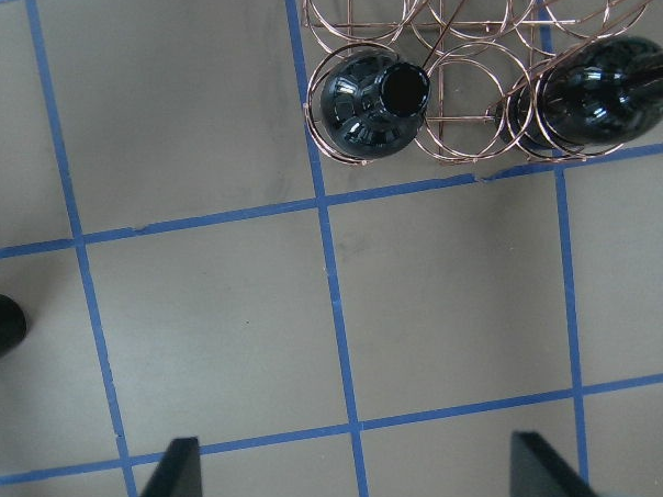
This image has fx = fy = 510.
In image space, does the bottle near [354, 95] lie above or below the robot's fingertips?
above
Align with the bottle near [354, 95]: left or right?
right
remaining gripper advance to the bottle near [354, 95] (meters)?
0.180m
